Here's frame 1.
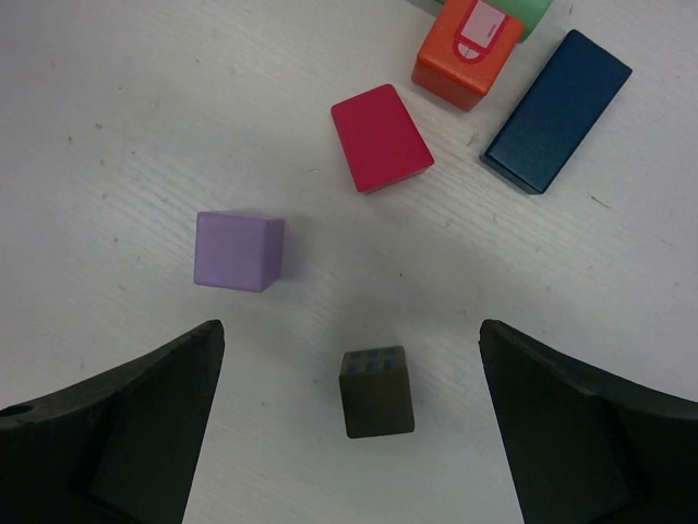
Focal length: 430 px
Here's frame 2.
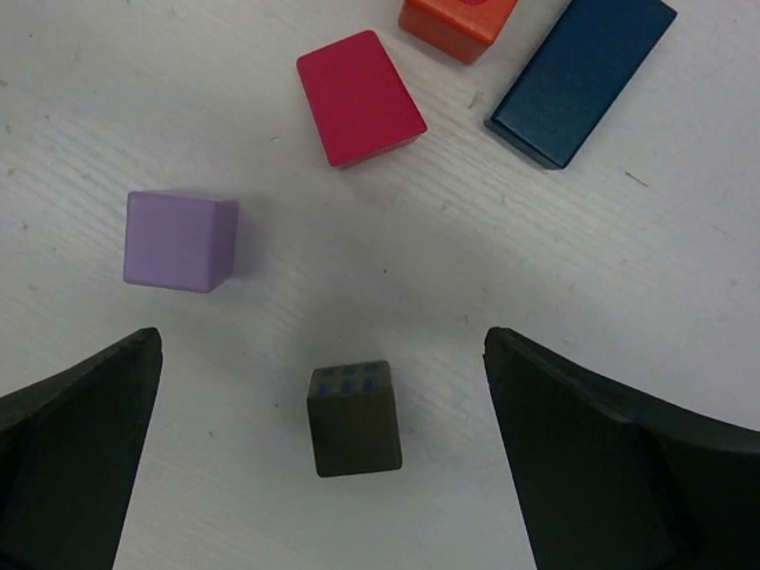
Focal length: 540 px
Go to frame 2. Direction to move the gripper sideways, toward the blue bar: right.
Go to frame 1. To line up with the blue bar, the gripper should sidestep right.
